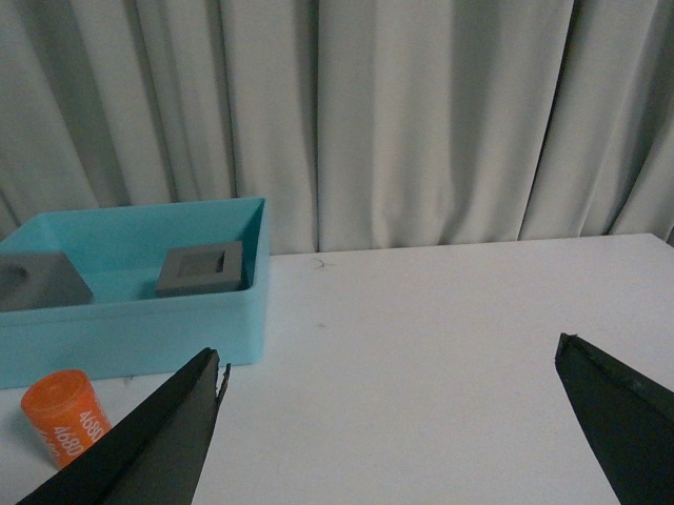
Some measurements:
sensor-to-surface at [405, 127] distance: 57cm
nearer the camera, the surface at [375, 85] or the surface at [24, 301]: the surface at [24, 301]
viewer distance to the surface at [534, 22]: 48cm
sensor-to-surface at [171, 386] distance: 8cm
the surface at [435, 394] depth from viewpoint: 42cm
the surface at [274, 155] depth (from camera): 57cm
